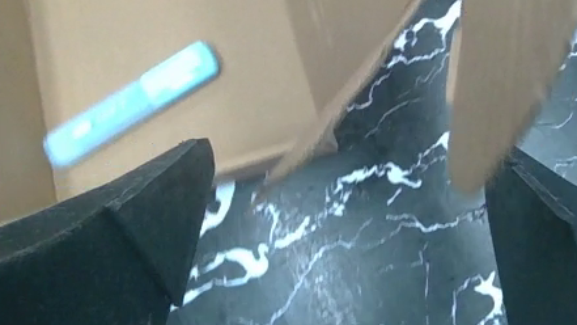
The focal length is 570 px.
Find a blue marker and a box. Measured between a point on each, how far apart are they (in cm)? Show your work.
Blue marker: at (186, 71), depth ≈ 34.8 cm
Box: at (93, 15), depth ≈ 38.0 cm
Gap in the image plane ≈ 8.3 cm
Depth gap = 38.0 − 34.8 = 3.2 cm
Distance = √(gap in the image plane² + depth gap²) = √(8.3² + 3.2²) = 8.9 cm
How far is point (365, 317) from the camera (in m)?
0.319
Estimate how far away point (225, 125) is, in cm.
35.2
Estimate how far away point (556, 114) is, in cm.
32.9
